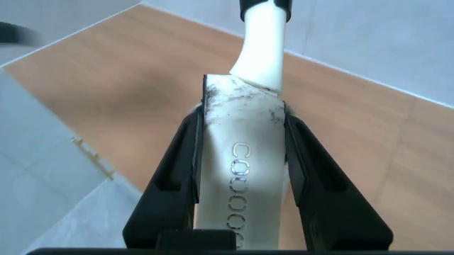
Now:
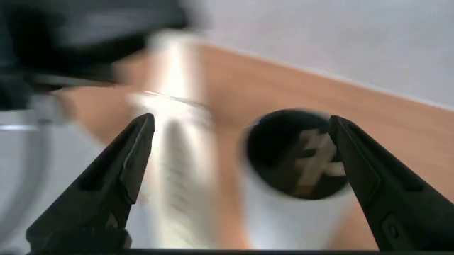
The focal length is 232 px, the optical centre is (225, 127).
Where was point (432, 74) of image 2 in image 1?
[397, 56]
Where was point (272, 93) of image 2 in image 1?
hidden
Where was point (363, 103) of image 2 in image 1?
[332, 82]
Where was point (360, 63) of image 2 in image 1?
[333, 41]
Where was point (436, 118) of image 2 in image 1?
[396, 100]
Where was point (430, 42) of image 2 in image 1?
[398, 24]
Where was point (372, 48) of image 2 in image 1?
[344, 27]
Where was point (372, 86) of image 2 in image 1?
[343, 65]
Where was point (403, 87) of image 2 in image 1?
[370, 68]
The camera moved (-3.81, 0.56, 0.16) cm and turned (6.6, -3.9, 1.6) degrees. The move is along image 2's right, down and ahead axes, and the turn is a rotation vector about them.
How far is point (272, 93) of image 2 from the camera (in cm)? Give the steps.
Match in image 1: hidden, so can't triangulate
Estimated depth: about 71.8 cm
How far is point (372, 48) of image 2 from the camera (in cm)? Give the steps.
Match in image 1: (344, 27)
Lens distortion: small
With the camera's turn undone = (344, 27) rotated by (-6.6, 3.9, -1.6) degrees = (356, 51)
Shift in x = 356 - 372 = -16 px
Pixels from centre = 356 - 225 = 131 px
Depth = (focal length * move right - pixels from centre * move ahead) / shift = (232 * (-3.81) - 131 * 0.16) / (-16) = (-883.92 - 20.96) / (-16) = -904.88 / (-16) = 56.6 cm
